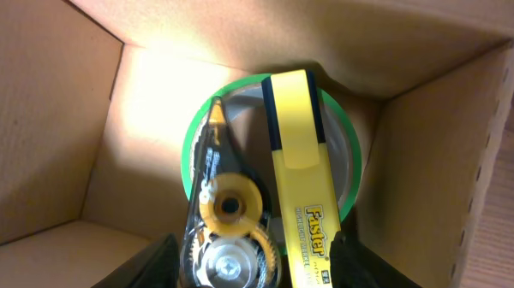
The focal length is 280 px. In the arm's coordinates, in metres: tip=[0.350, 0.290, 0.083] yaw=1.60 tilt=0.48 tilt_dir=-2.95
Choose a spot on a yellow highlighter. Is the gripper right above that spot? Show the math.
Yellow highlighter: pixel (311, 222)
Spot straight below the gripper: (258, 233)
Offset right in the image ~ 0.023 m
Offset up in the image ~ 0.005 m
Image right, in the arm's axes = (cos(yaw), sin(yaw)) = (cos(1.60), sin(1.60)) = (-0.029, 1.000)
Image up, in the arm's axes = (-sin(yaw), cos(yaw)) = (-1.000, -0.029)
Move = offset right * image right + offset up * image up = 0.023 * (-0.029, 1.000) + 0.005 * (-1.000, -0.029) = (-0.006, 0.023) m
New position = tip + move = (0.350, 0.290) + (-0.006, 0.023) = (0.344, 0.313) m
Distance to move = sqrt((-0.006)**2 + 0.023**2) = 0.024 m
Lined up (within 0.02 m)? 0.024 >= 0.02, so no
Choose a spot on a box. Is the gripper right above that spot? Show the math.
Box: pixel (104, 71)
Spot straight below the gripper: (258, 233)
Offset right in the image ~ -0.105 m
Offset up in the image ~ 0.091 m
Image right, in the arm's axes = (cos(yaw), sin(yaw)) = (cos(1.60), sin(1.60)) = (-0.029, 1.000)
Image up, in the arm's axes = (-sin(yaw), cos(yaw)) = (-1.000, -0.029)
Move = offset right * image right + offset up * image up = -0.105 * (-0.029, 1.000) + 0.091 * (-1.000, -0.029) = (-0.088, -0.108) m
New position = tip + move = (0.350, 0.290) + (-0.088, -0.108) = (0.262, 0.182) m
Distance to move = sqrt((-0.088)**2 + (-0.108)**2) = 0.139 m
Lined up (within 0.02 m)? 0.139 >= 0.02, so no
